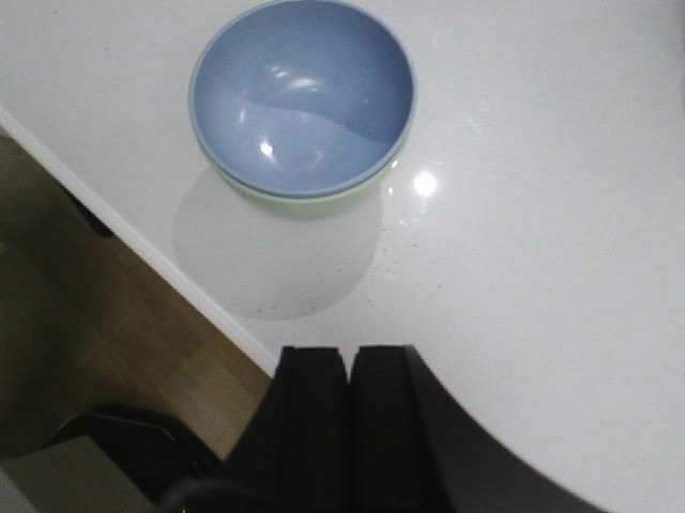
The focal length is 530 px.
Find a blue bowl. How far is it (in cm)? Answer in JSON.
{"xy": [303, 84], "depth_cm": 37.2}
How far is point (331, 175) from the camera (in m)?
0.354
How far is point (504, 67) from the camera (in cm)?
42.2
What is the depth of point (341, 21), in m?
0.339
